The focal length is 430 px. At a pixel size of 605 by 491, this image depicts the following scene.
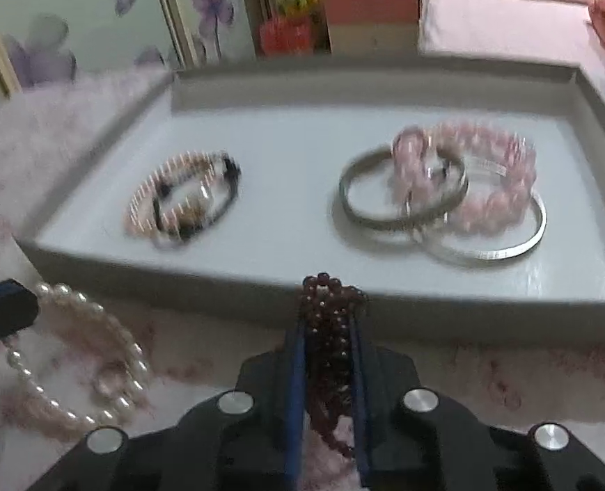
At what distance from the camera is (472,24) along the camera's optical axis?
113.8 cm

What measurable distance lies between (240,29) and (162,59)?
24.95 inches

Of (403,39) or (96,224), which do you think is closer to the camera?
(96,224)

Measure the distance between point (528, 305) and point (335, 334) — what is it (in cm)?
6.7

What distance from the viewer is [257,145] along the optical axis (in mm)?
279

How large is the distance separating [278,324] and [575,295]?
0.129 metres

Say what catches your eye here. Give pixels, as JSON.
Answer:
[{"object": "dark red bead bracelet", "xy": [328, 318]}, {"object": "pink bead bracelet", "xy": [496, 179]}]

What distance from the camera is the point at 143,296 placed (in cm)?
19.2

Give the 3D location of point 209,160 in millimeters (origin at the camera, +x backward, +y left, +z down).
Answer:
(-263, 59, -53)

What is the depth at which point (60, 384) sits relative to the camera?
0.570ft

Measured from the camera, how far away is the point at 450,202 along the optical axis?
19.0 cm

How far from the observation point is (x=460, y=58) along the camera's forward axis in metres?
0.263

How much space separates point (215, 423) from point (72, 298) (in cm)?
16.2

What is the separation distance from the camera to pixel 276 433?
77 mm

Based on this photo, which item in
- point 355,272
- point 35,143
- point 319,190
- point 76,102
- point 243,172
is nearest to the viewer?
point 355,272

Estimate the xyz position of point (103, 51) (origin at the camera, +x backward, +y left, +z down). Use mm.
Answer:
(-1138, 634, -595)

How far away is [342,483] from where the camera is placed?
0.427ft

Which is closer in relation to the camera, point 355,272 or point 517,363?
point 517,363
